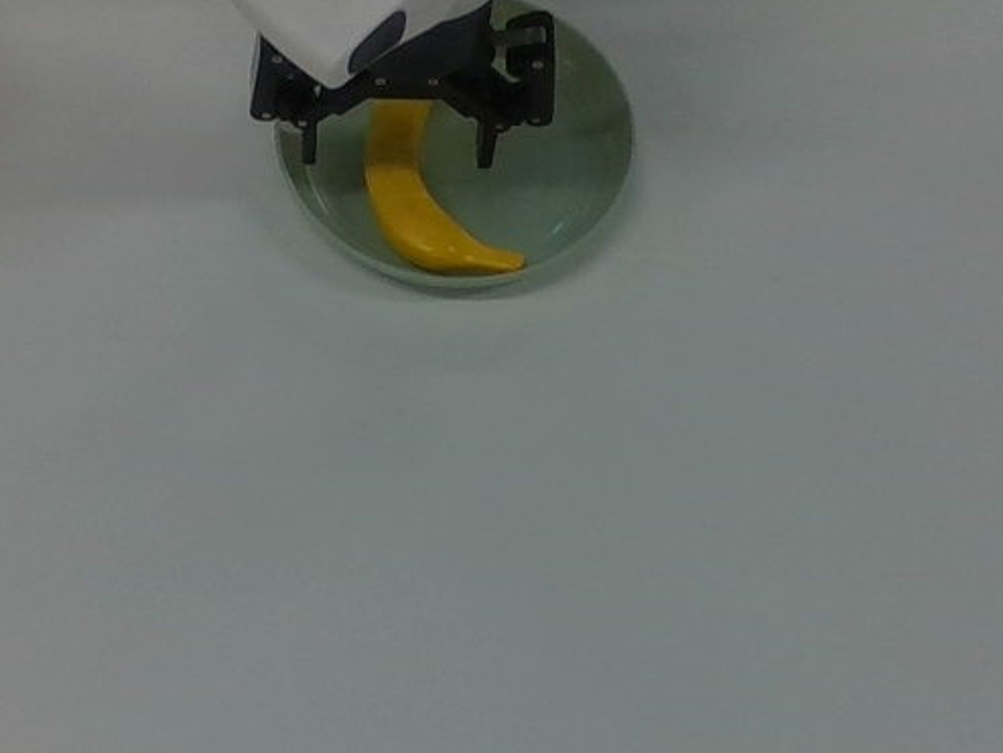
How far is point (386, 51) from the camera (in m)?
0.815
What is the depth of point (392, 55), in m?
0.817
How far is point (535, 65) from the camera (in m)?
0.866
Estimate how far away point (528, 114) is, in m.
0.905
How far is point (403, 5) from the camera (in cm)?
75.1
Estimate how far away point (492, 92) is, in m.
0.916
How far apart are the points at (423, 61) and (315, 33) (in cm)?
8.7
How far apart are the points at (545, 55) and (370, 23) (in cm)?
14.4
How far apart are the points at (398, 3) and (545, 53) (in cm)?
13.5
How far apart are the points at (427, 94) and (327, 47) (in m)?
0.151
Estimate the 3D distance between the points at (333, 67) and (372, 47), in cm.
2.3
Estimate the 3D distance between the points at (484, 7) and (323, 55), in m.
0.101
